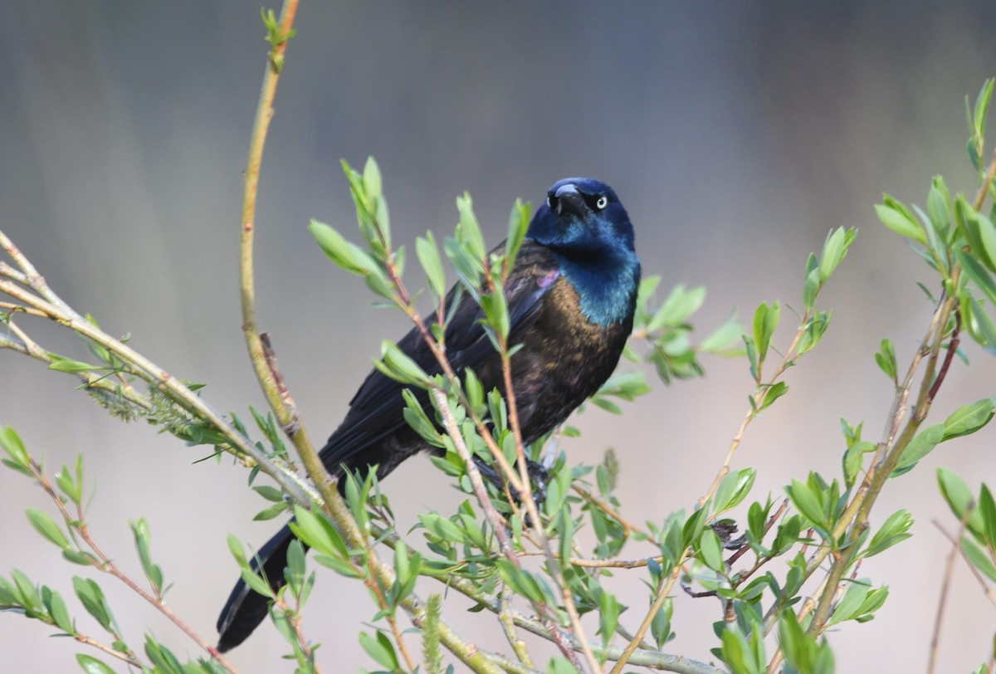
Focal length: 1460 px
**Question:** What is the depth value of the black bird? Give it in inches. Use a full sentence.
**Answer:** In this image, the depth of the black bird is roughly 25.1 inches.

**Question:** From where this photo was taken, how far away is pixel [381, 409]? Give it in inches. Use a full sentence.
**Answer:** The camera sees pixel [381, 409] at a depth of 25.3 inches.

**Question:** Tell me how far into the scene pixel [583, 232] sits, measured from the camera. Give it in inches. Use a full sentence.
**Answer:** The z-distance from the camera to pixel [583, 232] is 26.7 inches.

**Question:** Estimate how far the black bird at pixel [544, 369] lies from pixel [571, 232] in the physical scene. Give it in inches. Use a full sentence.
**Answer:** A straight line from pixel [571, 232] to the black bird at pixel [544, 369] would be 3.0 inches long.

